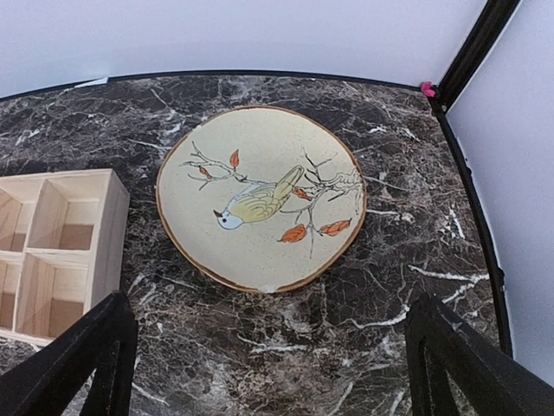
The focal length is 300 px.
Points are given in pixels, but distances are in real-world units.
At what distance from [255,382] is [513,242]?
373 millimetres

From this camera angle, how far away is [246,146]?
31.3 cm

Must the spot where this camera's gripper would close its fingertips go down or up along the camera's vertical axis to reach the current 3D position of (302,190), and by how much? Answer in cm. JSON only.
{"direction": "up", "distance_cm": 4.8}

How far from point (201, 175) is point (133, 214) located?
3.18 inches

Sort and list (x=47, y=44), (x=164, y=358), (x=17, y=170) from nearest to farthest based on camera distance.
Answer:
(x=164, y=358) → (x=17, y=170) → (x=47, y=44)

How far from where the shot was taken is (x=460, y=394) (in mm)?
218

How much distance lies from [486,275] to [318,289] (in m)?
0.210

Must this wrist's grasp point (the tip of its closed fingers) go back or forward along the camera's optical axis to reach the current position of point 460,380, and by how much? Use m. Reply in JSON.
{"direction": "back", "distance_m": 0.031}

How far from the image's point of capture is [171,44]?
36.2 cm

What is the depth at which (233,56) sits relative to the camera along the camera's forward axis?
391mm

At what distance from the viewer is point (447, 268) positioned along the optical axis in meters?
0.280

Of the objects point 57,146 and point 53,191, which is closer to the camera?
point 53,191

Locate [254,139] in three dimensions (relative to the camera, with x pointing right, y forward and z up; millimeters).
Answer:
(-14, 316, 75)

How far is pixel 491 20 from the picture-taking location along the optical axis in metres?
0.286

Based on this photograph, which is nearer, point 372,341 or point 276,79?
point 372,341

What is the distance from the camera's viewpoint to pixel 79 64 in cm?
36.2

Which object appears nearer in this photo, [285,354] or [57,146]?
[285,354]

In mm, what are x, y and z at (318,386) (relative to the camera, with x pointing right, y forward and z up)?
(44, 224, -155)

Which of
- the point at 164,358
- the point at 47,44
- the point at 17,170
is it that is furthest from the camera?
the point at 47,44

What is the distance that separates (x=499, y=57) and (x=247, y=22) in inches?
14.90

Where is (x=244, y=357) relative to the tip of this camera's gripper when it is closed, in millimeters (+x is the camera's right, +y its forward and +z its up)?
(-21, 151, -97)

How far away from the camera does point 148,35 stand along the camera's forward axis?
0.343m

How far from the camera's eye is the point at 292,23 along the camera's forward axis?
34.7 cm

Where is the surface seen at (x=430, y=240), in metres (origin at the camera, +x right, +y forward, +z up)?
(0.179, 0.293, -0.035)

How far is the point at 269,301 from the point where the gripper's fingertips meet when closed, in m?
0.183

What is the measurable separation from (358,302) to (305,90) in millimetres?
276

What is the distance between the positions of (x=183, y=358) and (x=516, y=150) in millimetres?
473
